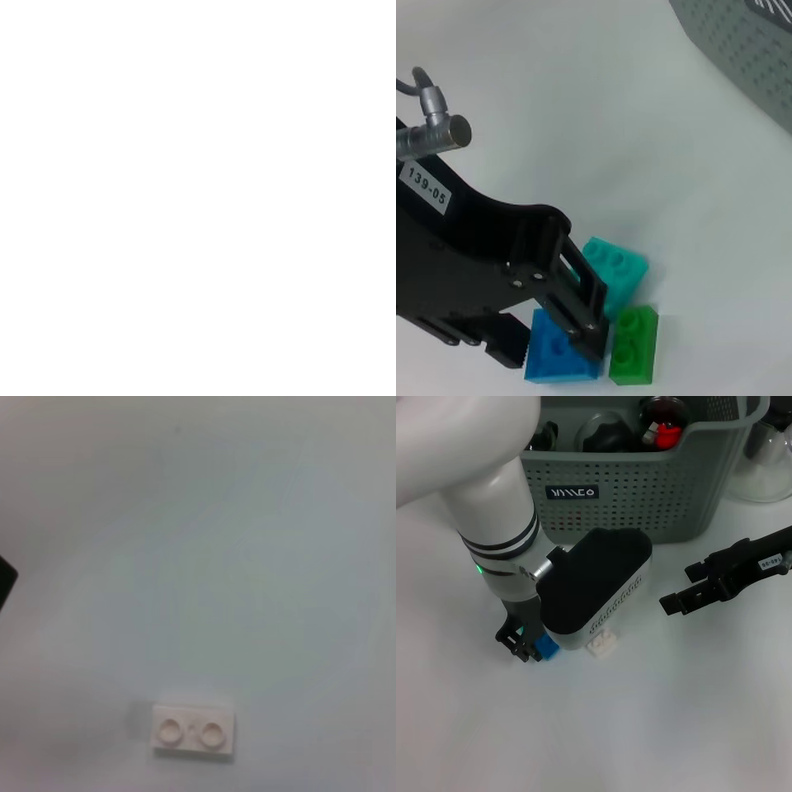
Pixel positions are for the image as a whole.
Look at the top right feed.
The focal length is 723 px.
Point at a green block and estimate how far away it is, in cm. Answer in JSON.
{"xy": [634, 345], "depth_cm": 29.8}
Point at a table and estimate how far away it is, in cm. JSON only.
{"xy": [486, 42], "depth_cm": 48.9}
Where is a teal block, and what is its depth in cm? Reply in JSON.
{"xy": [614, 270], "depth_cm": 32.3}
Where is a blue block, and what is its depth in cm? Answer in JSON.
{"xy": [559, 351], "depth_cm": 30.7}
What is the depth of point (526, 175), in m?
0.398
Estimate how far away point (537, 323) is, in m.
0.318
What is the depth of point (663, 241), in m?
0.332
